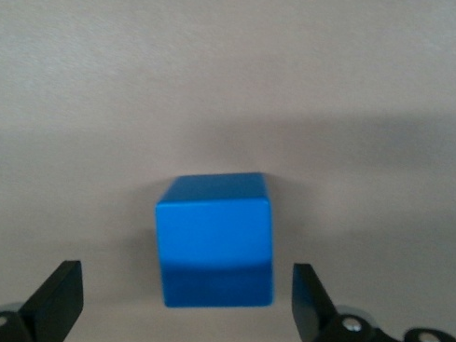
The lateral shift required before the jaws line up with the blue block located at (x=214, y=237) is 1.1 cm right.
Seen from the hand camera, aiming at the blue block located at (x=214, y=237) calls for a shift up.
